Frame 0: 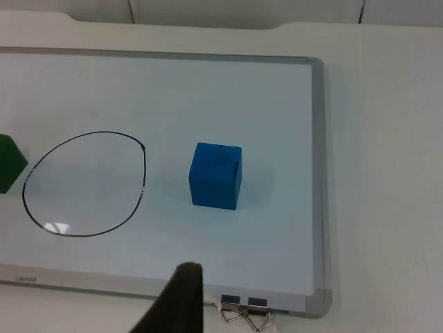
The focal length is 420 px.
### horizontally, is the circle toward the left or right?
left

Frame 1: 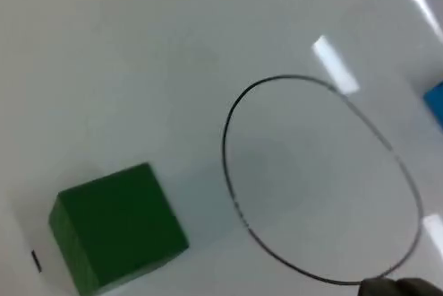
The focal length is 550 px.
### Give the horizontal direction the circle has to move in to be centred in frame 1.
left

